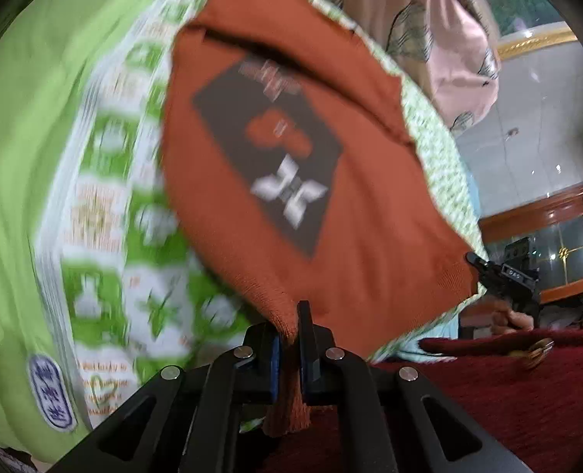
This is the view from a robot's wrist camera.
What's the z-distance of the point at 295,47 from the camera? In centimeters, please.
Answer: The depth is 23.0 cm.
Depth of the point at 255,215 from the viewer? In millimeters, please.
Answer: The point at 255,215 sits about 157 mm away.
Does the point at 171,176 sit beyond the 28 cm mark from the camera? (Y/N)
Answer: N
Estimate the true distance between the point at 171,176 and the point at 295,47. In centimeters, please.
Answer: Looks like 24.0 cm.
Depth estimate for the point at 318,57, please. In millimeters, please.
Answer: Close to 260 mm.
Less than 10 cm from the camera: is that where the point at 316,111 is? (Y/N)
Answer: N
